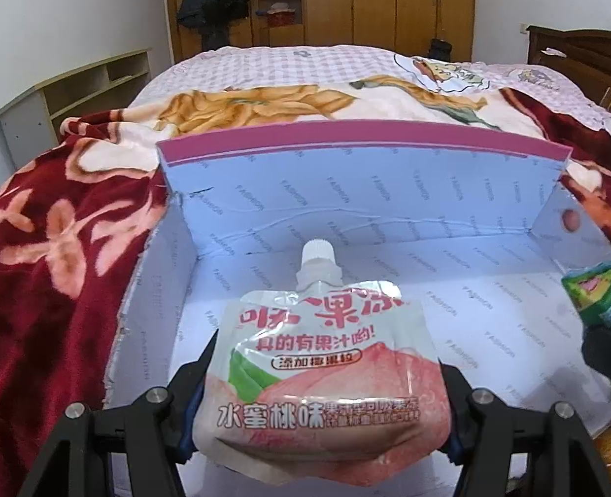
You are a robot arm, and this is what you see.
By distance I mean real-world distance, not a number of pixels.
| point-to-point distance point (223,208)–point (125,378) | 114 millimeters. |
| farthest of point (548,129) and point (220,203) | Point (548,129). |
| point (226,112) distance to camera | 493 millimeters. |
